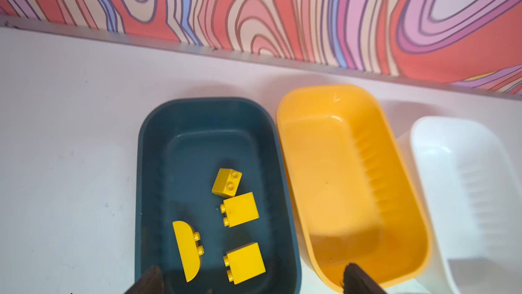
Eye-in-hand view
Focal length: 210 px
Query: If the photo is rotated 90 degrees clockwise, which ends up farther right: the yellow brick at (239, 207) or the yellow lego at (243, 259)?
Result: the yellow brick
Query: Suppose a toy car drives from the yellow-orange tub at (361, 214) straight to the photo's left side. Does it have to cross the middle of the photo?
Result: yes
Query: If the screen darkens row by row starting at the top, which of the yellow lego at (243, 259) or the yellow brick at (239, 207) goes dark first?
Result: the yellow brick
